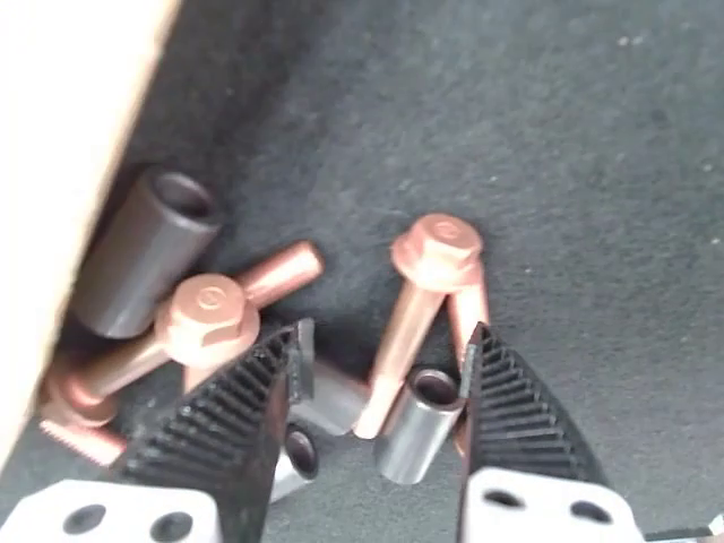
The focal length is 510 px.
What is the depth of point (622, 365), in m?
0.151
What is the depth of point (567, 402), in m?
0.159
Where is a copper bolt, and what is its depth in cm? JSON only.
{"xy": [207, 325], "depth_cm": 10.8}
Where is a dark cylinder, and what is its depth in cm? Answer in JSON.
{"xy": [166, 221], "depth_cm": 9.8}
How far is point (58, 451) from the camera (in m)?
0.153
